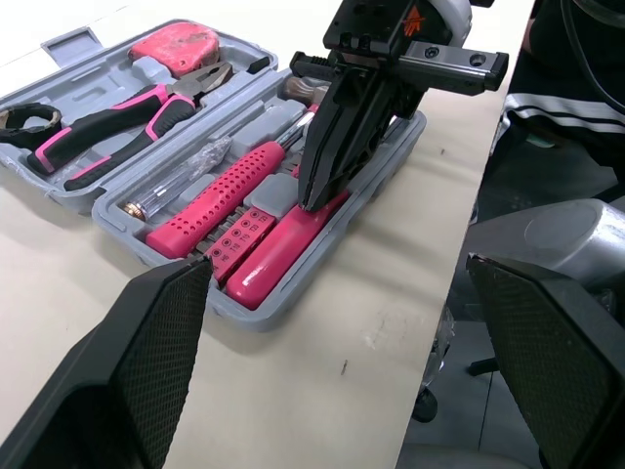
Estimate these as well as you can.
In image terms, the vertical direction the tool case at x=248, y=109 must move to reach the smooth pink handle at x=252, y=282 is down.
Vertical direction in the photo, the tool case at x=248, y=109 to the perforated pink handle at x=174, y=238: down.
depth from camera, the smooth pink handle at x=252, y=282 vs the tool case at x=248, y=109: closer
